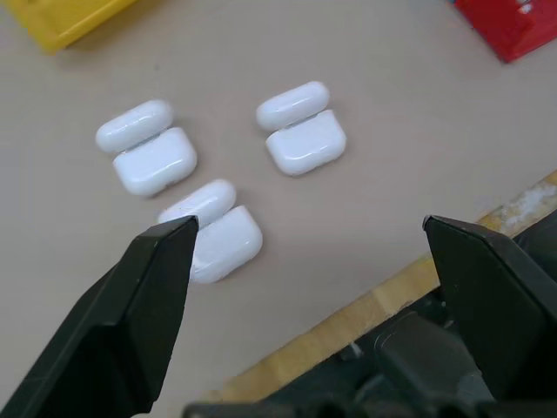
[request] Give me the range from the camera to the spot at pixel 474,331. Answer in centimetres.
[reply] around 7.6 centimetres
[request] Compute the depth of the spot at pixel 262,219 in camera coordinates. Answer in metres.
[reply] around 0.213 metres
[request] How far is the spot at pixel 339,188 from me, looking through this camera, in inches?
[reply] around 8.6 inches
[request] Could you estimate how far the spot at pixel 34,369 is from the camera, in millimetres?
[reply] around 56 millimetres
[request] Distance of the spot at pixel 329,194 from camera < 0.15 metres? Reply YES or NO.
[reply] NO
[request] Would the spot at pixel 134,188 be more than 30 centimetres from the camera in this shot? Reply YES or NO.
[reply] NO
